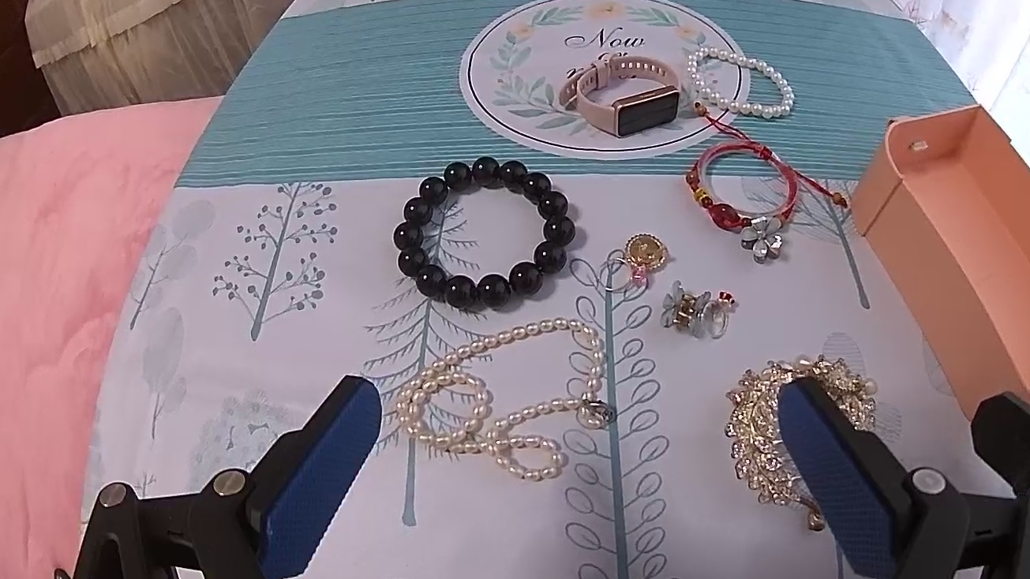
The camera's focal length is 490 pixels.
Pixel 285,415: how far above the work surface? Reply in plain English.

Its height is 0.000 m.

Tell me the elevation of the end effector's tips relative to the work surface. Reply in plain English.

I'd estimate 0.072 m.

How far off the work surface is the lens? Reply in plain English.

It's 0.199 m up.

